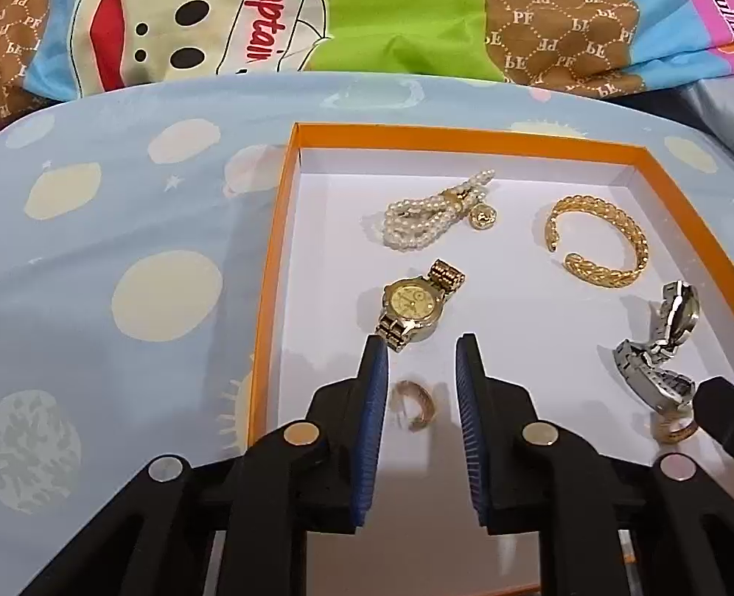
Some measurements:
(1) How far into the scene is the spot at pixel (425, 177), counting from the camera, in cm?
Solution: About 23.4 cm.
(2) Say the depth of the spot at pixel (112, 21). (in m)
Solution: About 0.259 m.
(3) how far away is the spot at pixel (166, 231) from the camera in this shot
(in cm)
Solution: About 20.2 cm.
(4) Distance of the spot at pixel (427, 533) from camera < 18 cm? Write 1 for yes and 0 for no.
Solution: 1
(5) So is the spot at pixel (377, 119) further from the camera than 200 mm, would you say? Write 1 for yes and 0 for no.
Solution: 1
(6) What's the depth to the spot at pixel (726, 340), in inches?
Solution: About 6.6 in.
